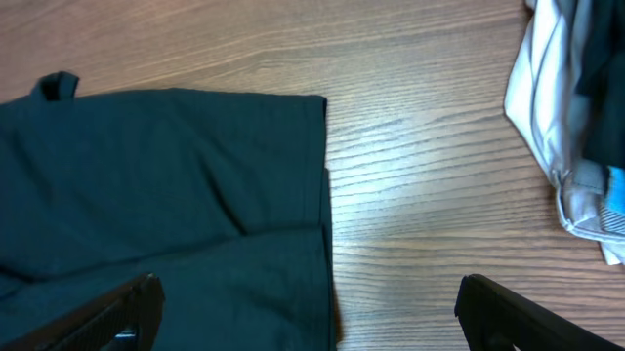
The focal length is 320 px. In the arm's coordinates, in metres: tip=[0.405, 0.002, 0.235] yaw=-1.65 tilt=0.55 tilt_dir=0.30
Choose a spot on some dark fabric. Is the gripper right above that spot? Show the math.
Dark fabric: at (602, 79)
Where the gripper would land: (361, 226)
Gap right in the picture ≈ 0.168 m
Gap up in the picture ≈ 0.110 m
Picture right, in the arm's axes = (cos(yaw), sin(yaw)) = (cos(-1.65), sin(-1.65)) = (-0.079, -0.997)
Picture up, in the arm's axes = (-sin(yaw), cos(yaw)) = (0.997, -0.079)
Move = gap right × picture right + gap up × picture up = 0.168 × (-0.079, -0.997) + 0.110 × (0.997, -0.079) = (0.096, -0.176) m
New position = tip + move = (0.405, 0.002) + (0.096, -0.176) = (0.501, -0.174) m
Length of the move = √(0.096² + (-0.176)²) = 0.200 m
Lined up (within 0.02 m)? 0.200 ≥ 0.02, so no
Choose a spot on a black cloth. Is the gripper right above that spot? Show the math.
Black cloth: at (163, 181)
Where the gripper would land: (361, 226)
Gap right in the picture ≈ -0.240 m
Gap up in the picture ≈ 0.046 m
Picture right, in the arm's axes = (cos(yaw), sin(yaw)) = (cos(-1.65), sin(-1.65)) = (-0.079, -0.997)
Picture up, in the arm's axes = (-sin(yaw), cos(yaw)) = (0.997, -0.079)
Move = gap right × picture right + gap up × picture up = -0.240 × (-0.079, -0.997) + 0.046 × (0.997, -0.079) = (0.065, 0.236) m
New position = tip + move = (0.405, 0.002) + (0.065, 0.236) = (0.470, 0.238) m
Length of the move = √(0.065² + 0.236²) = 0.245 m
Lined up (within 0.02 m)? 0.245 ≥ 0.02, so no
